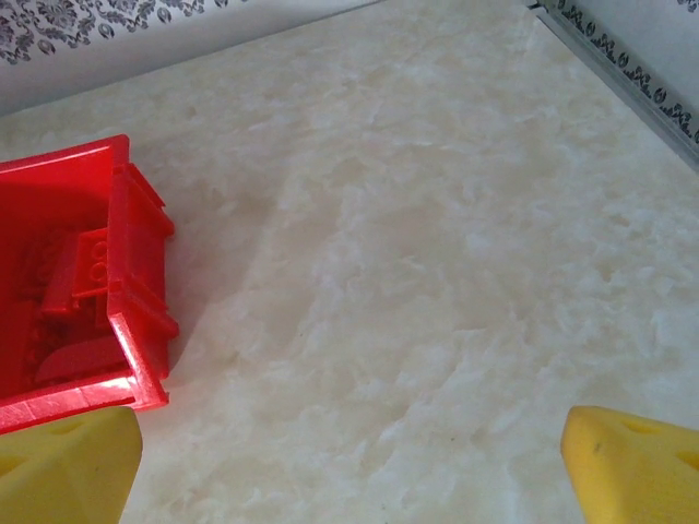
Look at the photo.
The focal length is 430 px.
closer to camera (the point at (601, 323) vs the point at (368, 193)): point at (601, 323)
closer: the point at (673, 412) or the point at (22, 280): point at (673, 412)
distance camera to the point at (452, 84) (millimetres): 406
the point at (10, 338) camera depth (millimetres): 277
depth of the point at (612, 311) (millimetres): 287
the point at (601, 323)–the point at (673, 412) distance (millimetres): 63
